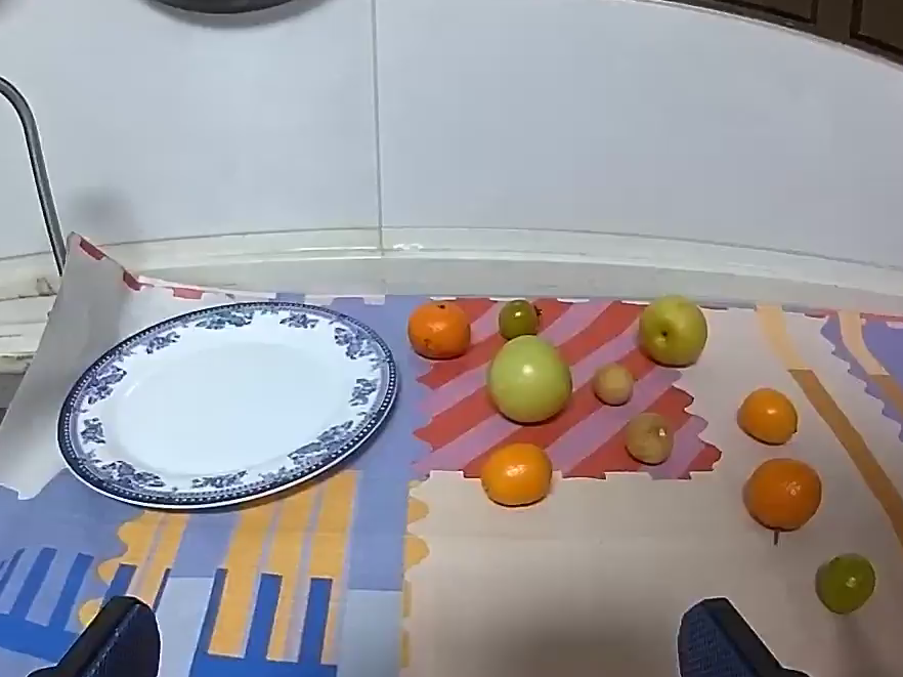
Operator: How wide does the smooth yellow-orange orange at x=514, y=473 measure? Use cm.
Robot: Around 3.5 cm
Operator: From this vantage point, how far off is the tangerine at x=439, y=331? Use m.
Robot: Around 0.415 m
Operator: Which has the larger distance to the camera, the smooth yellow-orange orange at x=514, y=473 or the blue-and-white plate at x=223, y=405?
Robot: The blue-and-white plate
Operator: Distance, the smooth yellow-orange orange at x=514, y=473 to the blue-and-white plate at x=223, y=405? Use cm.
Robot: Around 19.3 cm
